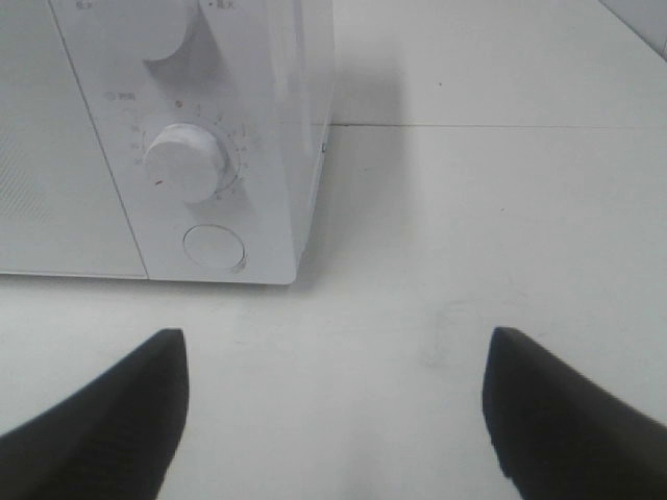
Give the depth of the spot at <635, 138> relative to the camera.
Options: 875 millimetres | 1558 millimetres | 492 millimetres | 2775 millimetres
492 millimetres
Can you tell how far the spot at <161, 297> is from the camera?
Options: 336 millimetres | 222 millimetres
336 millimetres
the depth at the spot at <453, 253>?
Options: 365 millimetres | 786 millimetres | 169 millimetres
365 millimetres
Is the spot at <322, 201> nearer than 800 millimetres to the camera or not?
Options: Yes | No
Yes
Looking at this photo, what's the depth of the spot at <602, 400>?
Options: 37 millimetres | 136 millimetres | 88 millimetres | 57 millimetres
88 millimetres
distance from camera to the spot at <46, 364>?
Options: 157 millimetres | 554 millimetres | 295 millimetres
295 millimetres
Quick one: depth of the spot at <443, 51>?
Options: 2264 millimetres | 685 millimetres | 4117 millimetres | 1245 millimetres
685 millimetres
